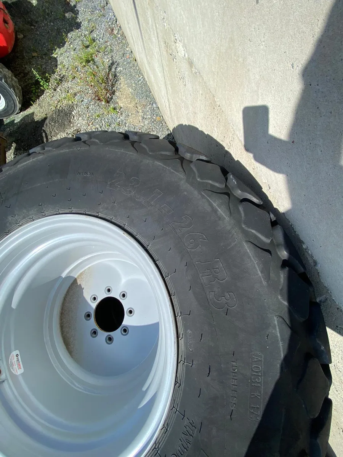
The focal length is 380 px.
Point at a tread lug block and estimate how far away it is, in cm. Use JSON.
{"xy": [313, 388], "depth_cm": 110.5}
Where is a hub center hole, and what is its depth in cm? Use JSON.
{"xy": [109, 313], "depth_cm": 168.7}
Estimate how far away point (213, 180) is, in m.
1.259
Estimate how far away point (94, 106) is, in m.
2.478
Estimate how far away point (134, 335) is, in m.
1.550
